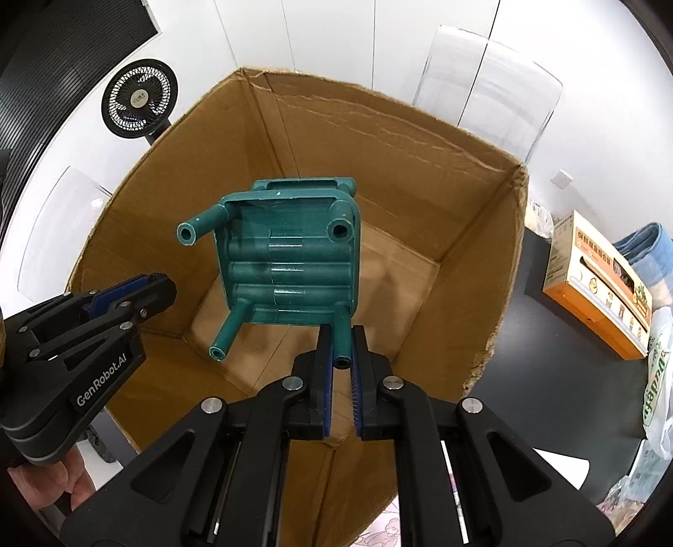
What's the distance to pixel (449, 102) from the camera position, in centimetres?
That's 86.1 centimetres.
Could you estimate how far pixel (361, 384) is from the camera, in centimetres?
I'd estimate 7.9 centimetres.
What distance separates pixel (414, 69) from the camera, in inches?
Maybe 31.5 inches.
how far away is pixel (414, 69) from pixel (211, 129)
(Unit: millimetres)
About 995 millimetres.
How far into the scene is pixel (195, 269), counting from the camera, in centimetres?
About 30.0 centimetres from the camera.
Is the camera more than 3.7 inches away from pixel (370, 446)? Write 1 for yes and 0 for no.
1
